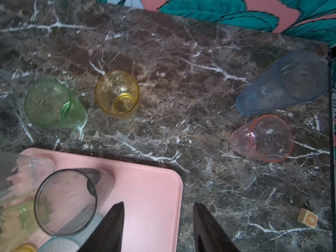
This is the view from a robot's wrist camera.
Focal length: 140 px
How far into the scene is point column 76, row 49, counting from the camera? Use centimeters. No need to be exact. 36cm
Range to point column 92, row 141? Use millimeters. 330mm
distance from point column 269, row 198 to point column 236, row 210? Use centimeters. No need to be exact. 9cm
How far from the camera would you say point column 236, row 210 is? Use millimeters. 343mm
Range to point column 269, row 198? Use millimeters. 357mm
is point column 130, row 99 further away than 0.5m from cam no
